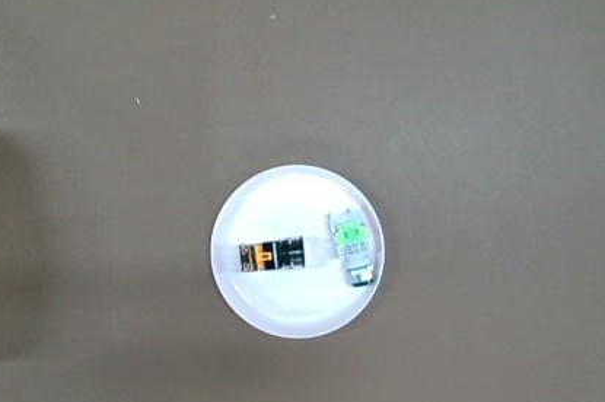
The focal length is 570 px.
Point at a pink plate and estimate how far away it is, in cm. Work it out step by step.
Pixel: (276, 309)
Opposite edges: (210, 251), (385, 251)
Apparent size = 385 − 210 = 175 px
Physical size ≈ 18.5 cm
Depth = focal length × physical size / apparent size = 570 × 18.5 / 175 = 60.3 cm
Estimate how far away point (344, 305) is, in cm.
61.2
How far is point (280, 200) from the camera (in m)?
0.604
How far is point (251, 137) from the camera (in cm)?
59.9
